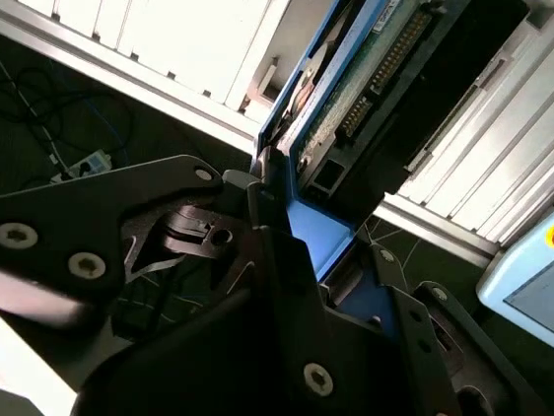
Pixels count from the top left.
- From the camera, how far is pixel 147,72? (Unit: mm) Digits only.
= 400
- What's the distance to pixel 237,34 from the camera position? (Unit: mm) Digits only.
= 382
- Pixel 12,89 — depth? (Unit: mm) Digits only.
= 1226
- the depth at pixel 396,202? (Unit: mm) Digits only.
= 468
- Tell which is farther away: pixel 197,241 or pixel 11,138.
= pixel 11,138
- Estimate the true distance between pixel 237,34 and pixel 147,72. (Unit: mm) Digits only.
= 100
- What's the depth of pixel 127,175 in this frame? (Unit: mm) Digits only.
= 92
